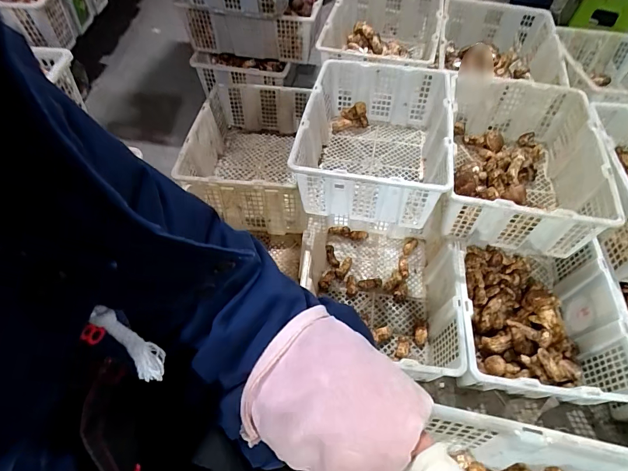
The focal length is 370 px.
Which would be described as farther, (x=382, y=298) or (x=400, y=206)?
(x=382, y=298)

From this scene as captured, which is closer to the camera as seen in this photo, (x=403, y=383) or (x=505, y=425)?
(x=403, y=383)

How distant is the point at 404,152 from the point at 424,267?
1.111 ft

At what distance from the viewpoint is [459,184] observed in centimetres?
90.2

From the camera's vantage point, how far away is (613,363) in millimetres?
770

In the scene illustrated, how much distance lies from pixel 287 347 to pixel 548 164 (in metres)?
1.05

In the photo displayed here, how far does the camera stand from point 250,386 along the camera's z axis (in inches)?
11.32

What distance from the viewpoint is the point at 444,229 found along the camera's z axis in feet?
2.87

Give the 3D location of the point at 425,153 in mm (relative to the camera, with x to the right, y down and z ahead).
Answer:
(317, -231, 1039)

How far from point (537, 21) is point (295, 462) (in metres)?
1.56

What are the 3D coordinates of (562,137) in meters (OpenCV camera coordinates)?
(0.695, -0.274, 1.012)

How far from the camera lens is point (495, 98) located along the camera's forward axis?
1054mm

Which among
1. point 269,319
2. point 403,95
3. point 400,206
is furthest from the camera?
point 403,95

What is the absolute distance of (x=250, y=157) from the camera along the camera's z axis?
1319mm

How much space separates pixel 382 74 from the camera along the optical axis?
42.24 inches

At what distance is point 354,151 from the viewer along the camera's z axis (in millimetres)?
1086

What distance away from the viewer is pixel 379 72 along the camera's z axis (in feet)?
3.54

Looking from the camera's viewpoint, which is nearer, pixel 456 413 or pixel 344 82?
pixel 456 413

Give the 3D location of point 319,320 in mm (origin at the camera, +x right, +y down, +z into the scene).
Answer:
(5, 75, 322)

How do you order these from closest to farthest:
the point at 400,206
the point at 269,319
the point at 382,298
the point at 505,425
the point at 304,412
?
the point at 304,412
the point at 269,319
the point at 505,425
the point at 400,206
the point at 382,298

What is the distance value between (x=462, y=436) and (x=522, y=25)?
1415 millimetres

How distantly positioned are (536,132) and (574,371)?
2.177ft

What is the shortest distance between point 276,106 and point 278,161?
21.1cm
